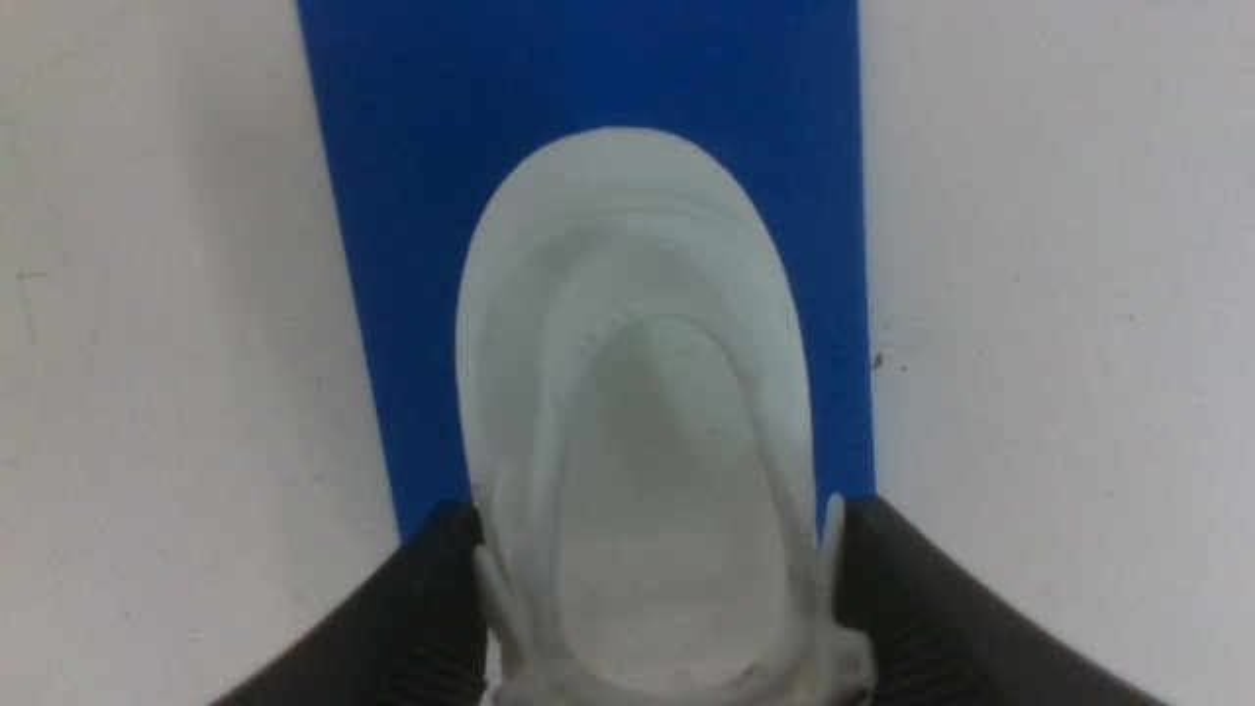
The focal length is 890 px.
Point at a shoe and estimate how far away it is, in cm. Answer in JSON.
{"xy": [655, 575], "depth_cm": 15.4}
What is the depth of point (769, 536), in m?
0.153
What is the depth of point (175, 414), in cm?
18.4
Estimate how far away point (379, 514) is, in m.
0.192
